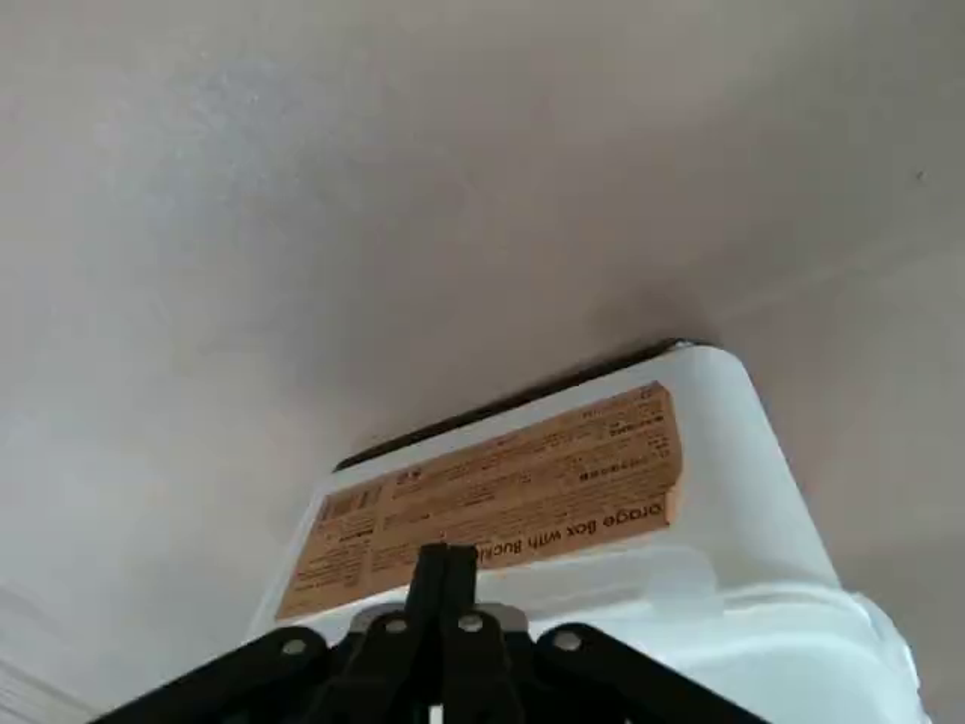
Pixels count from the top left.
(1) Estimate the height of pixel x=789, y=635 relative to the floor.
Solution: 11.5 cm
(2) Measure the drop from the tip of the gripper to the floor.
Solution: 9.4 cm
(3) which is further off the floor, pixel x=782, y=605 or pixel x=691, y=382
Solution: pixel x=782, y=605
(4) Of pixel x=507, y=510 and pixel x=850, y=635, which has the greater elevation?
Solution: pixel x=850, y=635
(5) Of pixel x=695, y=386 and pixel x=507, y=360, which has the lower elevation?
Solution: pixel x=507, y=360
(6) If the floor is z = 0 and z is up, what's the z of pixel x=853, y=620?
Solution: 11.0 cm
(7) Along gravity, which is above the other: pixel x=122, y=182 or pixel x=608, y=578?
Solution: pixel x=608, y=578
